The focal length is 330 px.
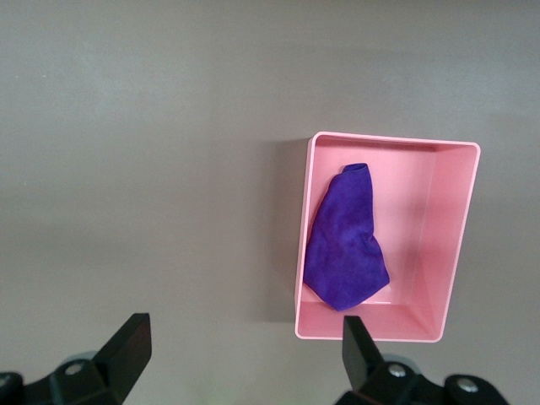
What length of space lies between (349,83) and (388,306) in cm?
40.9

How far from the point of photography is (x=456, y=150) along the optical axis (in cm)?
50.7

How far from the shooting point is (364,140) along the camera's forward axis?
0.534 meters

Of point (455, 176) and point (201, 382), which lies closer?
point (455, 176)

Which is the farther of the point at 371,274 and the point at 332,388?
the point at 332,388

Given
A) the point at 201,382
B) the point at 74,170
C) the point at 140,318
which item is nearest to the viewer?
the point at 140,318

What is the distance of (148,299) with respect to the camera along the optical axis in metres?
0.599

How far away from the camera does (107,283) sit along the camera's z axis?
0.590 m

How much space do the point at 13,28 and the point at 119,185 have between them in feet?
0.908

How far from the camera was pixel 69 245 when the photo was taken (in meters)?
0.572

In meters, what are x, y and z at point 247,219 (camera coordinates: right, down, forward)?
(-0.043, 0.028, 0.572)

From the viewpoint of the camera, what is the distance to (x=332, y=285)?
58.1cm

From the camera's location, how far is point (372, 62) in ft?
1.714

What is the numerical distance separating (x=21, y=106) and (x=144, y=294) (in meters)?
0.371

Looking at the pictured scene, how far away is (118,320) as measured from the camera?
23.90 inches

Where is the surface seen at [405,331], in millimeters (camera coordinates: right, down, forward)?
(225, 215, 548)

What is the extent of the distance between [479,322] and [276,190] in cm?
48.0

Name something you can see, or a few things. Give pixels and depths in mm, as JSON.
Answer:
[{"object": "cloth", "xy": [345, 245], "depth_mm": 561}]
